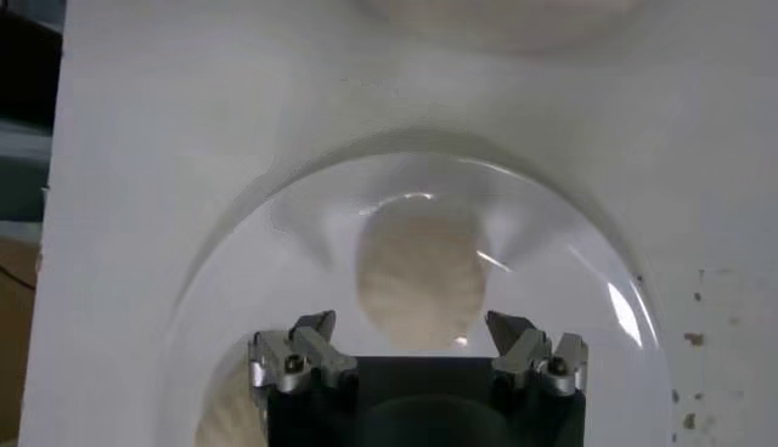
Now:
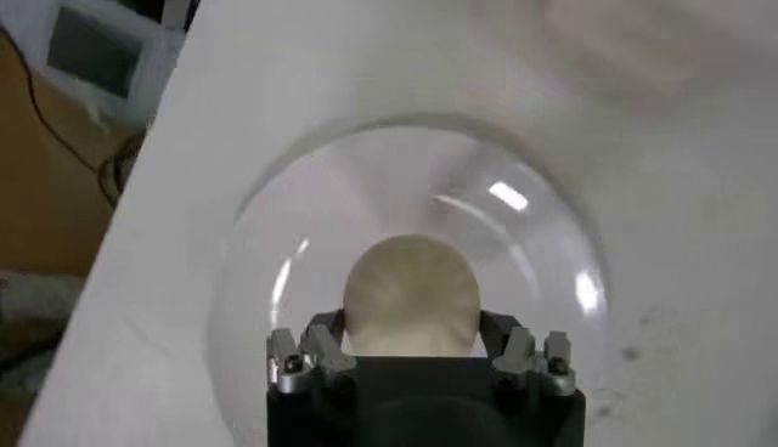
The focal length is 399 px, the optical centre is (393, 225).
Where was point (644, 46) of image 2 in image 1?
out of view
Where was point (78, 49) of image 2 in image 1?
[16, 197]
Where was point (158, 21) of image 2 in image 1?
hidden
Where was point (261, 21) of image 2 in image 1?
[128, 109]
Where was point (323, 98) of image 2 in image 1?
[227, 171]
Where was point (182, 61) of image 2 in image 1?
[52, 184]
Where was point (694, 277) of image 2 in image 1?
[737, 224]
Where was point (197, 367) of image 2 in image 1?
out of view
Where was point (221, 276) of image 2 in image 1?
[165, 425]
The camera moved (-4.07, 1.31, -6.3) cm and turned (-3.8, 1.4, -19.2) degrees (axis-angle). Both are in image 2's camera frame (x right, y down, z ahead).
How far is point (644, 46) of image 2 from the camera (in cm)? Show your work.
Same point in image 1: out of view, so can't triangulate
Depth ~ 33.7 cm
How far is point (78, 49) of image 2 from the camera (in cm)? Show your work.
Same point in image 1: (16, 197)
Lens distortion: small
Without the rotation = (16, 197) rotated by (3.8, -1.4, 19.2) degrees = (27, 40)
Disparity in x = 27 - 78 = -51 px
Pixels from centre = 27 - 393 = -366 px
Depth = (focal length * move right - pixels from centre * move ahead) / disparity = (399 * (-4.07) - (-366) * (-6.3)) / (-51) = (-1623.93 - 2305.8) / (-51) = -3929.73 / (-51) = 77.1 cm
